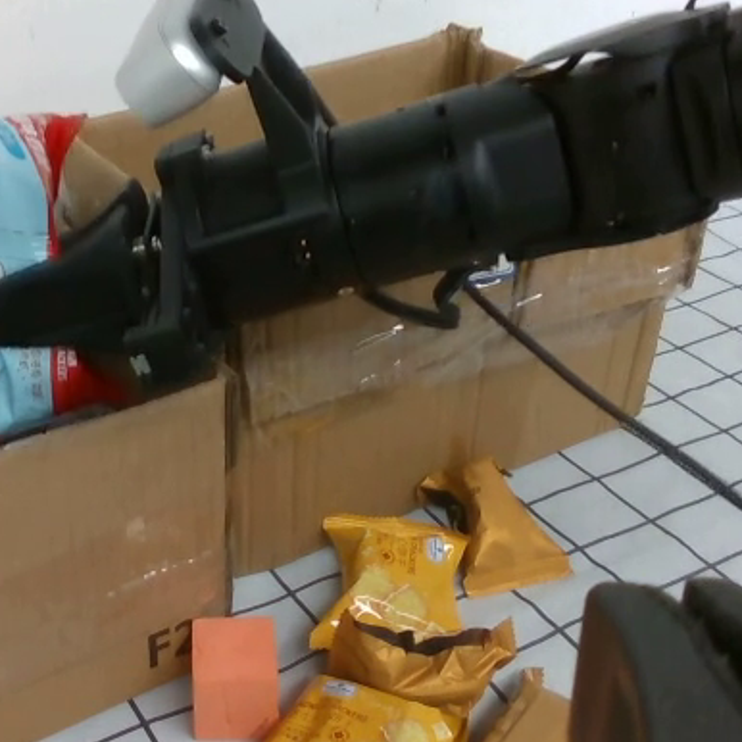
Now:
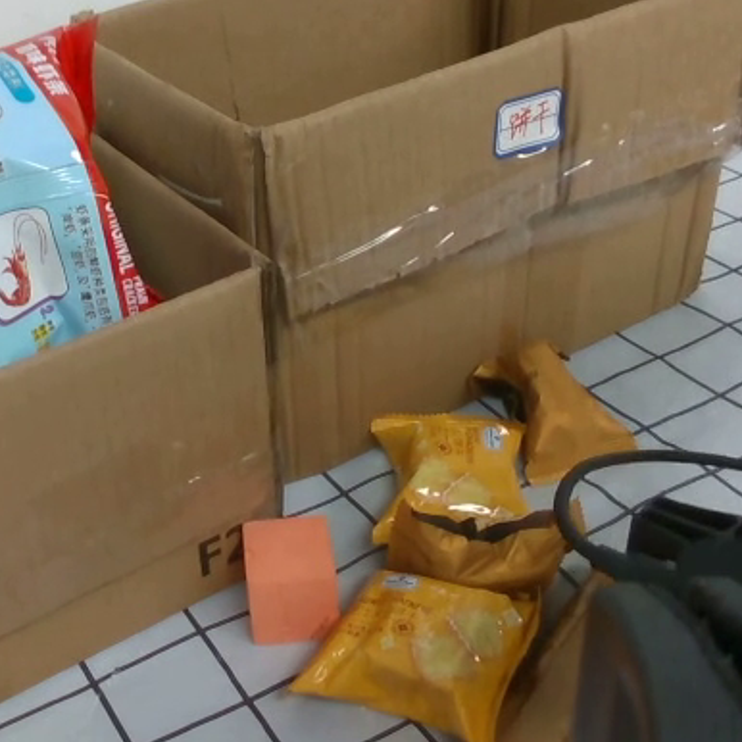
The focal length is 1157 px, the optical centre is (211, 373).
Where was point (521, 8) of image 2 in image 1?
hidden
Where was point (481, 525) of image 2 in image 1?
[418, 638]
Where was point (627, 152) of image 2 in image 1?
[577, 288]
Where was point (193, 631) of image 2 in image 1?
[137, 723]
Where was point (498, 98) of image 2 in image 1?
hidden
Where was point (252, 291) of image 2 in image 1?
[217, 401]
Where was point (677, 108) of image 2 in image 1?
[625, 251]
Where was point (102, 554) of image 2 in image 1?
[56, 642]
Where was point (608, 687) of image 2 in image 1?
on the gripper
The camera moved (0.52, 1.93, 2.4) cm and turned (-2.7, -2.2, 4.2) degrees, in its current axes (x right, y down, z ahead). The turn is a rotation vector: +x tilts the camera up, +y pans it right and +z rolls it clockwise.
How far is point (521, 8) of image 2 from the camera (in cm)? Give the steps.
Same point in image 1: hidden, so can't triangulate
Depth ≈ 65.7 cm
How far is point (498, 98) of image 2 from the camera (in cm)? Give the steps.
Same point in image 1: hidden, so can't triangulate
Depth ≈ 48.7 cm
